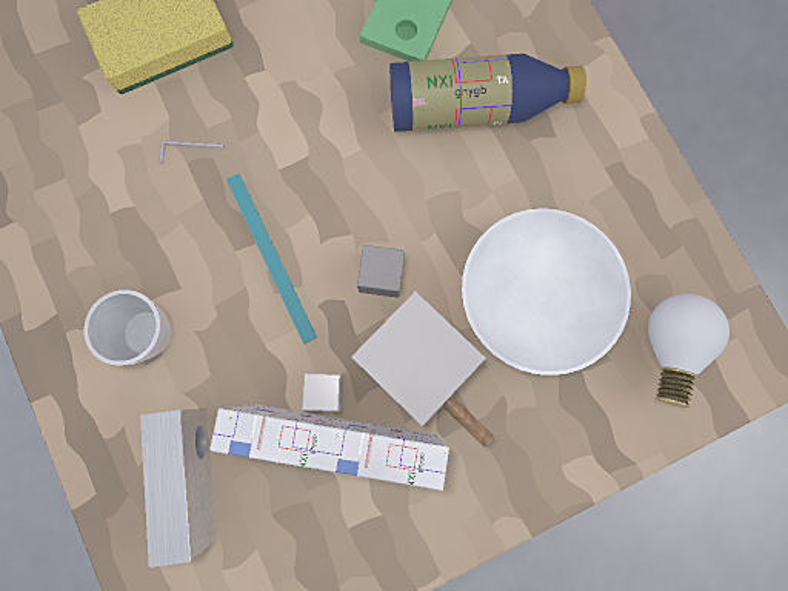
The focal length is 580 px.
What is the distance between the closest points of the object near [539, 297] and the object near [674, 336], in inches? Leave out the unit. 0.7
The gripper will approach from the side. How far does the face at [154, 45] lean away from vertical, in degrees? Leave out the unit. 89
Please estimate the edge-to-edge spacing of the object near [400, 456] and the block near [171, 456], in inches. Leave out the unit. 1.3
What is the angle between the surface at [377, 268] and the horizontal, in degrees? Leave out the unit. 0
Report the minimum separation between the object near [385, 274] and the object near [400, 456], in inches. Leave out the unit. 4.2
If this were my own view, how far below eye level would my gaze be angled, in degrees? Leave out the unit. 81
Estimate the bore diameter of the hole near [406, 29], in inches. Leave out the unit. 0.8
